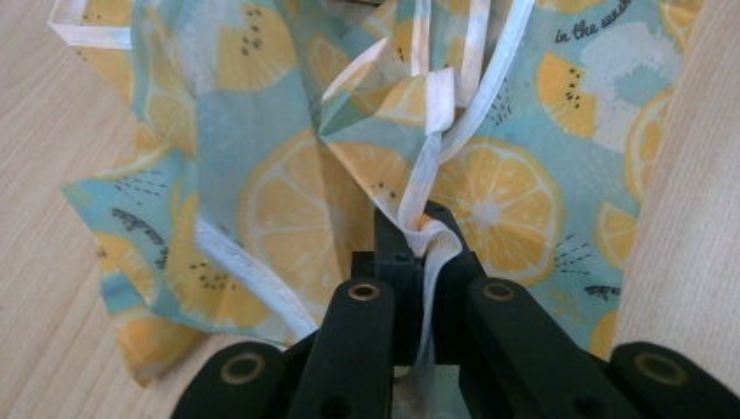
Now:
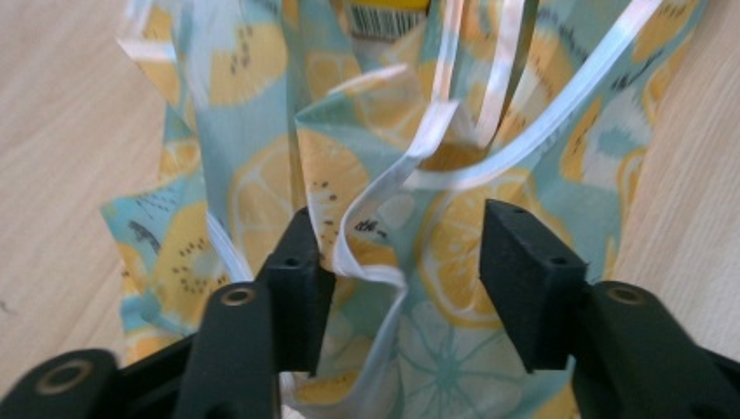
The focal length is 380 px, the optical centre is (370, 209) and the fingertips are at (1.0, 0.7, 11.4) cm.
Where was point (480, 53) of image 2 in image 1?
[456, 7]
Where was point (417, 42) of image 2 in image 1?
[395, 2]
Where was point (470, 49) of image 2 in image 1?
[445, 4]
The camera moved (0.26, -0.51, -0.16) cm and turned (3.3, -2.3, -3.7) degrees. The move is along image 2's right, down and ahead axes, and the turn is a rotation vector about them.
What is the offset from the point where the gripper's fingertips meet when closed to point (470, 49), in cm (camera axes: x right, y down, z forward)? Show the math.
Match in image 1: (445, 4)
Lens distortion: small, but the point shifts too little to triangulate reliably
Estimated depth ≈ 14.5 cm
Right of the camera = (x − centre x) × depth ÷ focal length = (470 − 370) × 14.5 ÷ 380 = 3.8 cm
Down from the camera = (y − centre y) × depth ÷ focal length = (49 − 209) × 14.5 ÷ 380 = -6.1 cm
From the fingertips = (right, down, depth) − fingertips = (3.8, -6.1, 14.5) − (1.0, 0.7, 11.4) = (2.8, -6.8, 3.1) cm
Between the fingers? no
